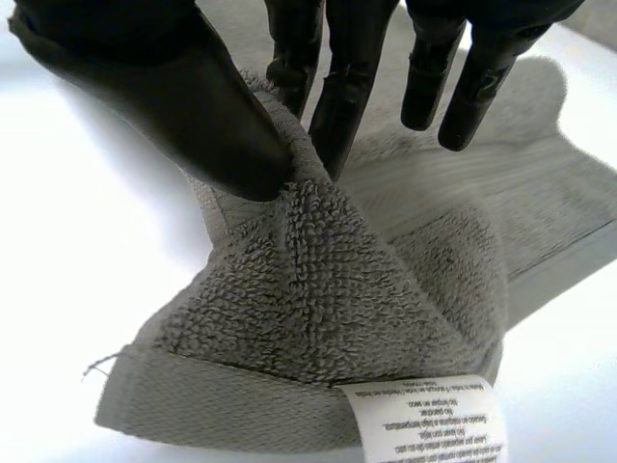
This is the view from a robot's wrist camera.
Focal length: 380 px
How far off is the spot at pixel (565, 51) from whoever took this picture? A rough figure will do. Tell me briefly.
54 centimeters, roughly.
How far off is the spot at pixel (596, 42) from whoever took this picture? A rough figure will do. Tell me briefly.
58 centimeters, roughly.
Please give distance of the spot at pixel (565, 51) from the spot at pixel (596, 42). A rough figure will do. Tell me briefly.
I get 9 centimeters.
